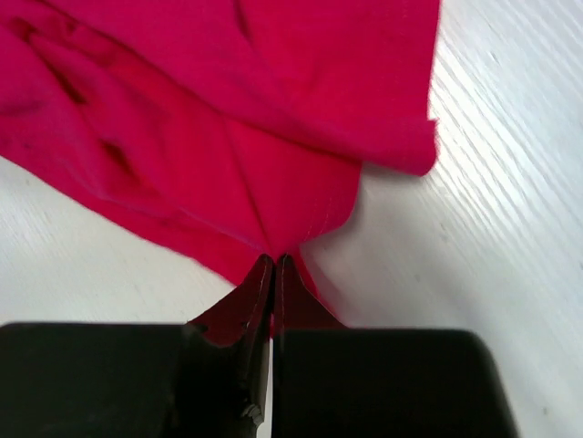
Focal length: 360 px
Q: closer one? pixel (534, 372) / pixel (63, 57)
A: Pixel (534, 372).
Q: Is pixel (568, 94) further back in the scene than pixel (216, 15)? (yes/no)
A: No.
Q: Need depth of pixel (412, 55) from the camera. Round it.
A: 16 centimetres.
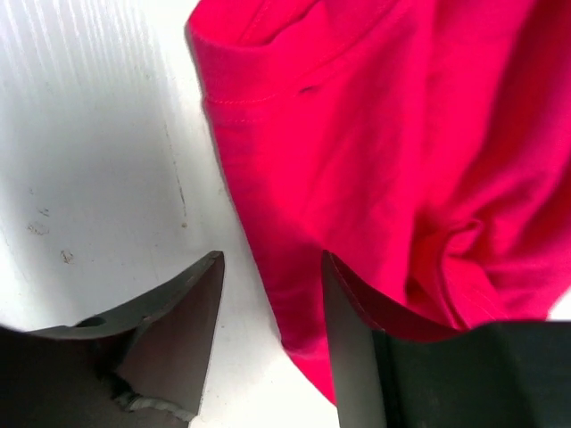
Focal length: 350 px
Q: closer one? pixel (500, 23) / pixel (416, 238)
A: Pixel (500, 23).
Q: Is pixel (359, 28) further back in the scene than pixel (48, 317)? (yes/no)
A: No.
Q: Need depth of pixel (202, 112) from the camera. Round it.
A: 13 centimetres.
